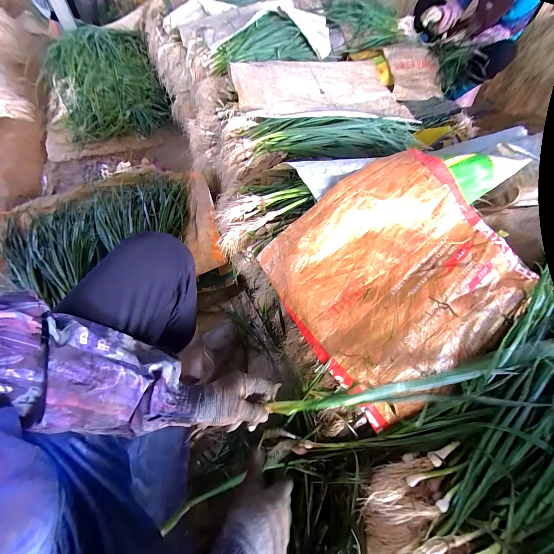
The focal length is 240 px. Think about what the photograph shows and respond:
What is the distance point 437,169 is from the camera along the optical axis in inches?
22.83

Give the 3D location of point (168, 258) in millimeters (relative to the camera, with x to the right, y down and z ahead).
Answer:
(-163, -28, 358)

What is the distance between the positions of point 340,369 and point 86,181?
1.363 metres

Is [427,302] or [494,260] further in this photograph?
[494,260]

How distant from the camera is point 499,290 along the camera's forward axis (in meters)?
0.532

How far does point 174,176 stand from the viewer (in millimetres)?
1086

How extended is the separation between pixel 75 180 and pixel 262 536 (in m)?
1.464

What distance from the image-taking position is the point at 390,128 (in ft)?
2.701

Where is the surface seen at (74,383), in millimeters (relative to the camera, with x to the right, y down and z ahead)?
(-228, 121, 269)

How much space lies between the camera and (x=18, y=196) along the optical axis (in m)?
1.060

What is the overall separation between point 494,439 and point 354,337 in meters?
0.267

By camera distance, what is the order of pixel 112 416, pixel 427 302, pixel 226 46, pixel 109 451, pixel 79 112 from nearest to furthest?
pixel 112 416 < pixel 109 451 < pixel 427 302 < pixel 226 46 < pixel 79 112

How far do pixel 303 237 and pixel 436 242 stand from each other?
1.074ft

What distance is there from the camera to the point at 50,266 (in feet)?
2.511

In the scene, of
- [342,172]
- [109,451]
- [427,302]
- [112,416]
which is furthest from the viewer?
[342,172]

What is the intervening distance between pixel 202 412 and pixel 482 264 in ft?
2.126

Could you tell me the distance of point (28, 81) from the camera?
1583 mm

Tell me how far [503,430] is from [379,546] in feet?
0.881

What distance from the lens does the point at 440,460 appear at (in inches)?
14.72

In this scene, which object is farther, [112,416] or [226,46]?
[226,46]

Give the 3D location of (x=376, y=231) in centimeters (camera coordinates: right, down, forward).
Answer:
(22.3, -10.2, 53.3)

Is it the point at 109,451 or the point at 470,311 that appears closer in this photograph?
the point at 109,451

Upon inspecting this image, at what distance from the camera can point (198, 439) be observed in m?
0.599
